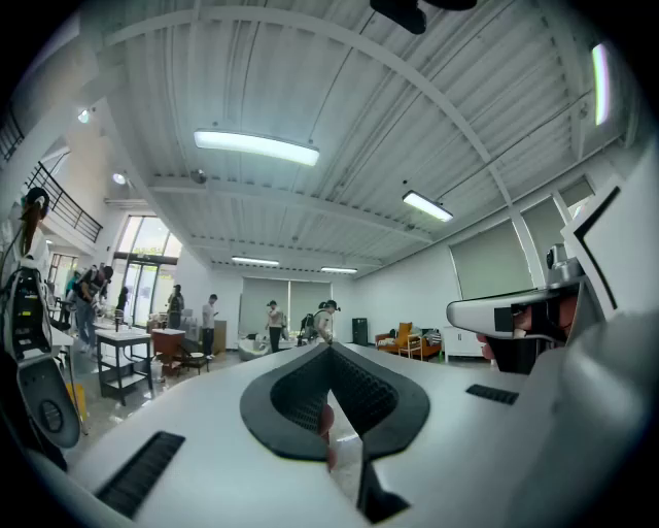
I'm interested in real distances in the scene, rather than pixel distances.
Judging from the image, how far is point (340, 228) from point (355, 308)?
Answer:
Approx. 13.5 feet
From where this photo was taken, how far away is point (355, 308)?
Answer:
Approx. 20.6 feet
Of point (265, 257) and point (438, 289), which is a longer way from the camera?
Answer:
Point (265, 257)
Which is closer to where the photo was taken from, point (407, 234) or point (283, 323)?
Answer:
Point (407, 234)
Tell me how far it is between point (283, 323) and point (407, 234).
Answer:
Approx. 12.5 feet
